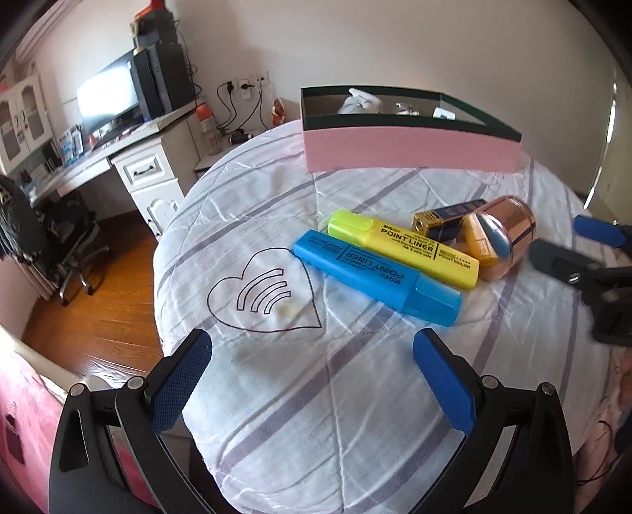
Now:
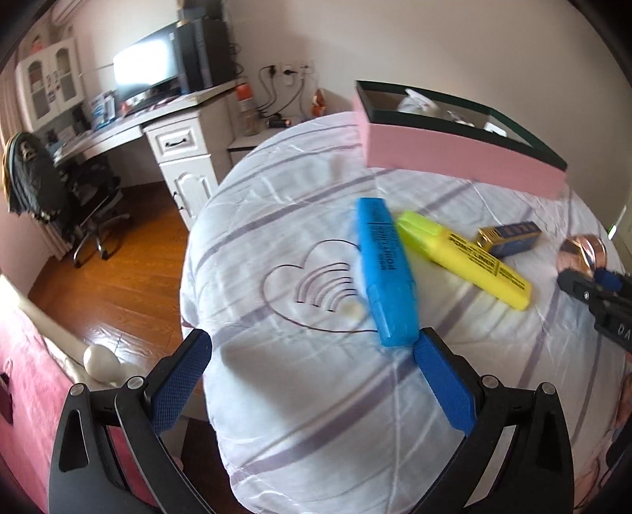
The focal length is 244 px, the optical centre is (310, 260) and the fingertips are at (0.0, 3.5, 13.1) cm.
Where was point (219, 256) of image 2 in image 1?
[173, 277]
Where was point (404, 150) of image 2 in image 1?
[343, 150]
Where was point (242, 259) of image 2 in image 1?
[192, 277]
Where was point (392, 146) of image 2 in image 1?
[330, 149]
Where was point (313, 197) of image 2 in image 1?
[254, 211]
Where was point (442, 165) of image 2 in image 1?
[385, 158]
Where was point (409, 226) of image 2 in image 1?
[340, 225]
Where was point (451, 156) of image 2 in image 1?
[392, 149]
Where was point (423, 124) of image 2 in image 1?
[362, 122]
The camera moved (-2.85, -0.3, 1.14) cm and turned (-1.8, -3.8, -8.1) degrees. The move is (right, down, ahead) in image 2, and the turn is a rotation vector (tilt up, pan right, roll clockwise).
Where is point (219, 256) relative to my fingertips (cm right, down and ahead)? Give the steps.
Same point in image 1: (173, 277)
Lens distortion: too large to triangulate
Depth ≈ 14.7 cm
Right of the camera ≈ -5.8 cm
Down from the camera ≈ -0.3 cm
Offset = (right, down, depth) - fingertips = (-5.8, -0.3, 14.7) - (0.0, 3.5, 13.1) = (-5.8, -3.8, 1.6) cm
Is that point where the fingertips would close? no
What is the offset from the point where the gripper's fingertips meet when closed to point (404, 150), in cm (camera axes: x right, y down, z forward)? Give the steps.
Same point in image 1: (343, 150)
Lens distortion: too large to triangulate
Depth ≈ 20.1 cm
Right of the camera ≈ 8.9 cm
Down from the camera ≈ -10.4 cm
Offset = (right, down, depth) - fingertips = (8.9, -10.4, 20.1) - (0.0, 3.5, 13.1) = (8.9, -13.9, 7.0) cm
Is that point where the fingertips would close? no
